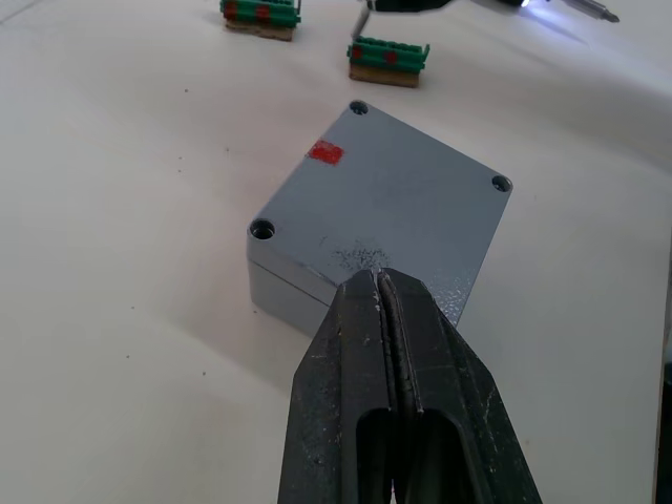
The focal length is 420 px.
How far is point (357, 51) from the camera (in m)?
0.246
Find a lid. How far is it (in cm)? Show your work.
Position in the image: (399, 201)
Edge pixels: (292, 174), (477, 273)
Size in the image = sqrt((477 - 292)^2 + (273 - 174)^2) = 210 px
Physical size ≈ 7.0 cm
Distance = focal length * physical size / size in the image = 420 * 7.0 / 210 = 14.0 cm
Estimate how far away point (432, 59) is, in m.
0.278
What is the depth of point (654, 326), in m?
0.210
